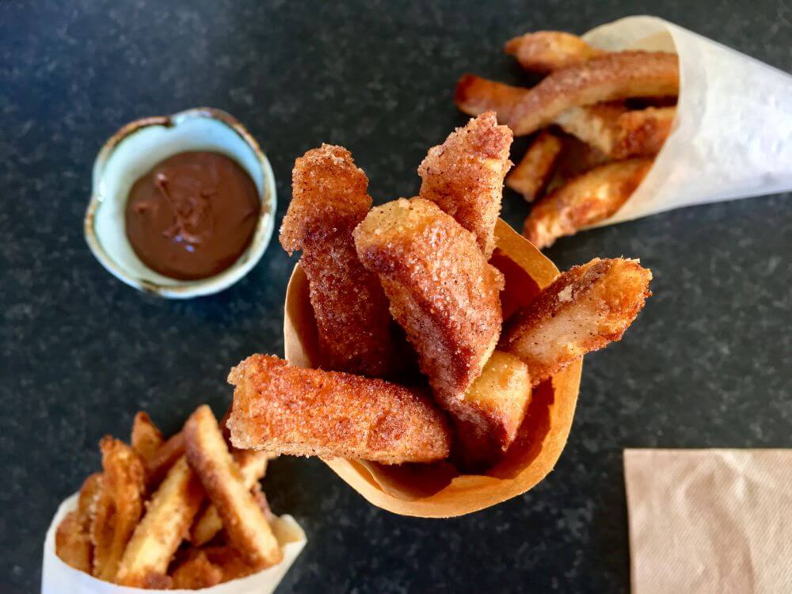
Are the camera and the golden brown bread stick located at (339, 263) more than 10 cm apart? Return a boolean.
True

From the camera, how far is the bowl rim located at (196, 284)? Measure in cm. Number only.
39.5

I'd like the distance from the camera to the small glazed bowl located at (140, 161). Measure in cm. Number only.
40.7

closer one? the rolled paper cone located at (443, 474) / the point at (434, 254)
point at (434, 254)

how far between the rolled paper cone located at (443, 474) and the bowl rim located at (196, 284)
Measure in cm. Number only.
13.2

